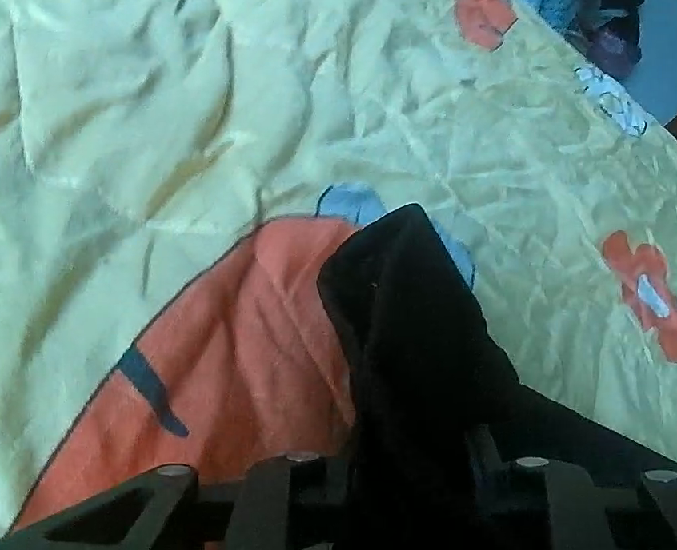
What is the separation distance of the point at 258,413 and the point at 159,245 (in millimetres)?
64

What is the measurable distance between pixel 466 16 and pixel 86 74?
0.37 meters

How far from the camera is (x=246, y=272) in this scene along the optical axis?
203 millimetres

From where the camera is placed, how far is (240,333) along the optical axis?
18.8 centimetres

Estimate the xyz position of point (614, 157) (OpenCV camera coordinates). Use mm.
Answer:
(235, -104, 469)

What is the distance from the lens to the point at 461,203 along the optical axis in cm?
29.4

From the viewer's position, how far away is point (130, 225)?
188 mm

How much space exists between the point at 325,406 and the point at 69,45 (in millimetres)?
176

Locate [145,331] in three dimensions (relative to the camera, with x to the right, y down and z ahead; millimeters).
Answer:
(-58, 16, 170)

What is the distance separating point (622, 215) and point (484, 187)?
0.494ft

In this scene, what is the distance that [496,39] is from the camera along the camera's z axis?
0.48m

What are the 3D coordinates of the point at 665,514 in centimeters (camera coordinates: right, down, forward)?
(4.6, 3.5, 7.2)

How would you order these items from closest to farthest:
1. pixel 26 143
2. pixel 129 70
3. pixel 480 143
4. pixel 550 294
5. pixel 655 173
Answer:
pixel 26 143 < pixel 129 70 < pixel 550 294 < pixel 480 143 < pixel 655 173

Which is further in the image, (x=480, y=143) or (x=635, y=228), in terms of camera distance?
(x=635, y=228)

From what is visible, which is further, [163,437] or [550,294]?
[550,294]

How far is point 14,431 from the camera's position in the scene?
13.3 cm

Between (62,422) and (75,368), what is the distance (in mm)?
16

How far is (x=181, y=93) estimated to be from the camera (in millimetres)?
235

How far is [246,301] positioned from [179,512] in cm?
11.5

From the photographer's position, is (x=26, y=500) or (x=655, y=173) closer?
(x=26, y=500)

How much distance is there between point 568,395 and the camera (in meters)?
0.25

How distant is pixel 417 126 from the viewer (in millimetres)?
317

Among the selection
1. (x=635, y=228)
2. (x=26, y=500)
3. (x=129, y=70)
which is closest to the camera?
(x=26, y=500)
